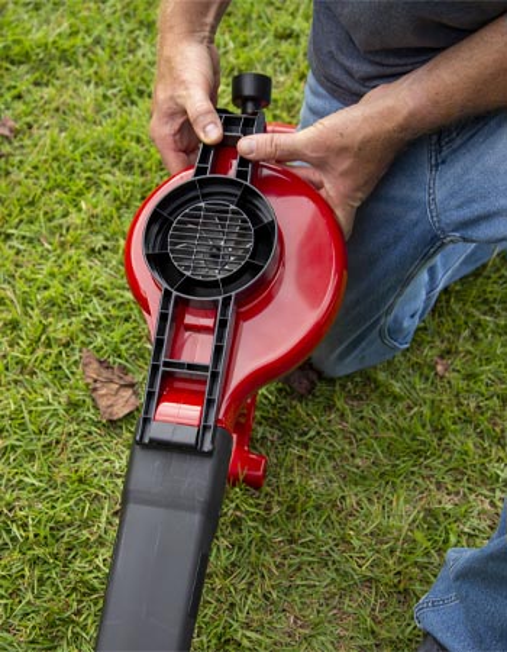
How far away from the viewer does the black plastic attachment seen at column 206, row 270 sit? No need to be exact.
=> 1012 millimeters
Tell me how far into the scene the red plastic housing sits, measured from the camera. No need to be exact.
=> 1020 millimeters
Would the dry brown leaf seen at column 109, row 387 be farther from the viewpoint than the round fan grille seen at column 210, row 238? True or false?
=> true
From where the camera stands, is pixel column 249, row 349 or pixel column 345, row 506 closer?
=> pixel column 249, row 349
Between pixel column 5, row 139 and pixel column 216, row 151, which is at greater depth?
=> pixel column 5, row 139
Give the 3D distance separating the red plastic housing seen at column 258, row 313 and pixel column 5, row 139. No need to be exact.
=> 597 millimeters
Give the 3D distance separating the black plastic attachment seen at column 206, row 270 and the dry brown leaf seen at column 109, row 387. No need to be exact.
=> 343 millimeters
